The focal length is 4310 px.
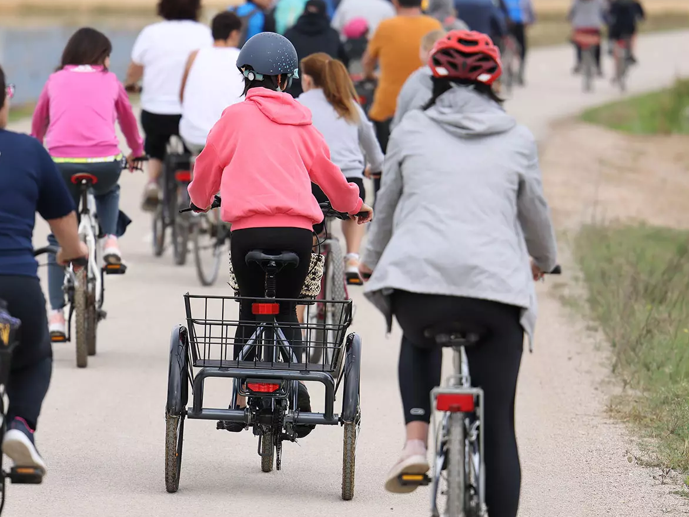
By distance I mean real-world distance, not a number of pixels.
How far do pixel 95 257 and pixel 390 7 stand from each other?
73.0ft

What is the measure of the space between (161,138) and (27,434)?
16371 mm

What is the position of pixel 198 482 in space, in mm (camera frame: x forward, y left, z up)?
(18595, 631, -967)

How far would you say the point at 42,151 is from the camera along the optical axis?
45.9ft

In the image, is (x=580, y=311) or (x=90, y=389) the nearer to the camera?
(x=90, y=389)

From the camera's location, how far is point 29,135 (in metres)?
14.5

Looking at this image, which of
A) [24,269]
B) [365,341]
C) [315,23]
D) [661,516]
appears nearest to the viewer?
[24,269]

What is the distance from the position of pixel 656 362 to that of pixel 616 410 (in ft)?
7.11

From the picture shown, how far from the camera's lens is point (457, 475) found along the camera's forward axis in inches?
535

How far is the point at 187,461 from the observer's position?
64.3 ft

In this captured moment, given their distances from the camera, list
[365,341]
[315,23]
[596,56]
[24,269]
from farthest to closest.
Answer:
[596,56] > [315,23] > [365,341] > [24,269]

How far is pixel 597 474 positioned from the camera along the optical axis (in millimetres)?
19134

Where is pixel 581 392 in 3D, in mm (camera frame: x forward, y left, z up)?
(23369, -1286, -727)

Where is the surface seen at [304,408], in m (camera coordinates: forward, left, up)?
(18.41, 0.17, -0.64)

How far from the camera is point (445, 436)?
45.3 feet

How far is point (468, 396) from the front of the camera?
13690 millimetres

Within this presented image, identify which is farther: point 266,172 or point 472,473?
point 266,172

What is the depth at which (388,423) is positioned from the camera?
21.6 metres

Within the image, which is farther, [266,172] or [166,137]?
[166,137]

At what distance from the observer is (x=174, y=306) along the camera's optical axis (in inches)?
1118

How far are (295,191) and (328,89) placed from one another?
4632mm

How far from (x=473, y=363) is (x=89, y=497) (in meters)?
4.14

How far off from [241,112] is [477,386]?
4.23 m
